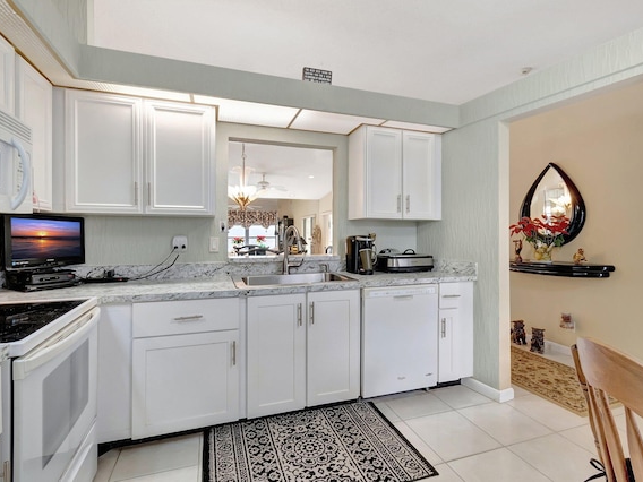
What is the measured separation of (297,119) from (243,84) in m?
0.50

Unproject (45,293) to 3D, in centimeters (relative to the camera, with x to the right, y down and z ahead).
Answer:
(-151, 29, 192)

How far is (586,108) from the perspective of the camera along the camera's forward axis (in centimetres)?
327

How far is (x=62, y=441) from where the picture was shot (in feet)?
4.48

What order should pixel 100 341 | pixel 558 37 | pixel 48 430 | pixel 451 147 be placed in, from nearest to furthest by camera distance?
pixel 48 430 < pixel 100 341 < pixel 558 37 < pixel 451 147

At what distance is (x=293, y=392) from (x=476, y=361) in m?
1.54

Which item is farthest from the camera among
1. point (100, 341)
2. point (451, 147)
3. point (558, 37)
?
point (451, 147)

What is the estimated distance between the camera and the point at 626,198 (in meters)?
2.94

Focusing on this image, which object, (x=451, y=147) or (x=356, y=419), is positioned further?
(x=451, y=147)

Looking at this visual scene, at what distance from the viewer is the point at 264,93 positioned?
2391mm

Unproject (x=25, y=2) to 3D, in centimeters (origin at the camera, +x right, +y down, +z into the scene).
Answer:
(-125, -101, 148)

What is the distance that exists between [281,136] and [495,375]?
2.59m

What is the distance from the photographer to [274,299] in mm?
2233

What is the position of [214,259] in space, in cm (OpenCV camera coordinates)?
(-85, 15, 275)

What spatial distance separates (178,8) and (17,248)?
1.67 meters

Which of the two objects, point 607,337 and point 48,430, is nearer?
point 48,430

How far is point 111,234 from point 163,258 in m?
0.38

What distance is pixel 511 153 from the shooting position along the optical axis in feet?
13.6

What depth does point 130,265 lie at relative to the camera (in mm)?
2533

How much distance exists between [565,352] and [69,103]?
4.73 metres

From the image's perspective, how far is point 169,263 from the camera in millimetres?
2629

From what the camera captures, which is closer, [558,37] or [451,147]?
[558,37]

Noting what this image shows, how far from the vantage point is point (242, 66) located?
9.38 ft
